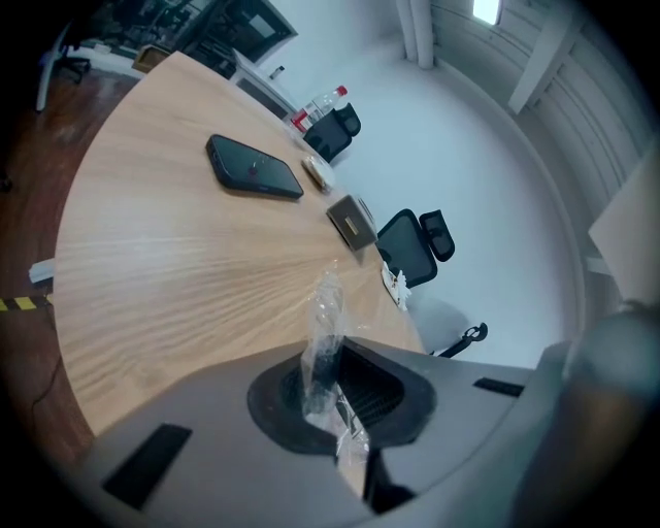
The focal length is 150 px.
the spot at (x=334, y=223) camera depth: 35.6cm
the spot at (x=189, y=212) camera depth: 9.0cm
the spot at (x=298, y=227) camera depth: 21.4cm
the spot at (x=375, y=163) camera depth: 140.6cm
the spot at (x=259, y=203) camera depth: 16.3cm
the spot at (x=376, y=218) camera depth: 146.4cm
